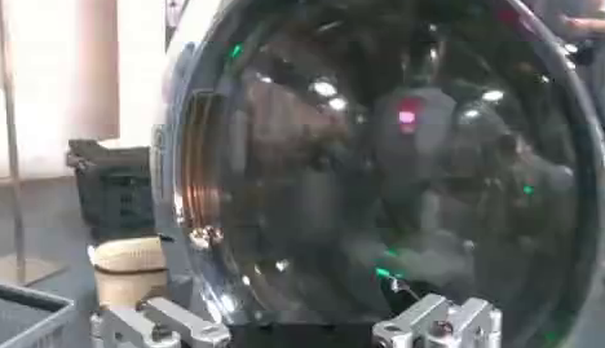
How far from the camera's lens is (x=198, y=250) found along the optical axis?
1.636 feet

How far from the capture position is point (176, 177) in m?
0.493

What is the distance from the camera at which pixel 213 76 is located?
0.472m

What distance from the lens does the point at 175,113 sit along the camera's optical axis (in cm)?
47.7

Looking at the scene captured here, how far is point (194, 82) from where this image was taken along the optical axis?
464 mm

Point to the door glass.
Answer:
[394, 132]

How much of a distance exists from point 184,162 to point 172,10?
0.673 ft

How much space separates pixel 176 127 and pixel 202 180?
2.89 inches

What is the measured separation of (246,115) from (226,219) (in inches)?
5.16

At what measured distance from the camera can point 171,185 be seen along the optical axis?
496 mm

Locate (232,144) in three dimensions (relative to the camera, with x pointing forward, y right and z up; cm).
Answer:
(51.0, -8.7, 3.6)

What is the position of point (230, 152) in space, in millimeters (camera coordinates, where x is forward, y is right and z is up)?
(512, -89, 27)

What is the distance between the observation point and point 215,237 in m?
0.517

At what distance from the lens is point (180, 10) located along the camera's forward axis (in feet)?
1.715
